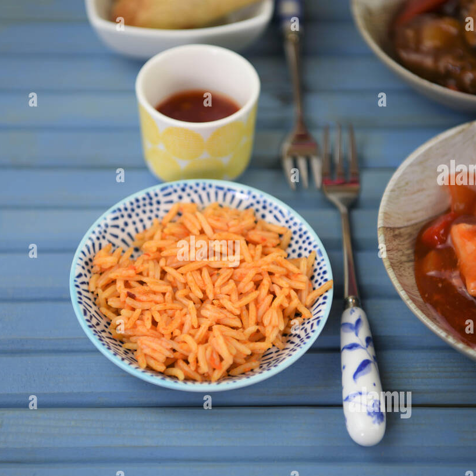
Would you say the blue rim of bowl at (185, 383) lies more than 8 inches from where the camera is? Yes.
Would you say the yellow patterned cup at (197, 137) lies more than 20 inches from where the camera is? No.
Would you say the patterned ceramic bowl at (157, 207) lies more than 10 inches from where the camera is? Yes.
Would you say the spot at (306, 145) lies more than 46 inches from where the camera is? No.
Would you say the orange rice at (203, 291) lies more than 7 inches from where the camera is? Yes.
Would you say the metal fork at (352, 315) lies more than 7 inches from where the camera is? Yes.
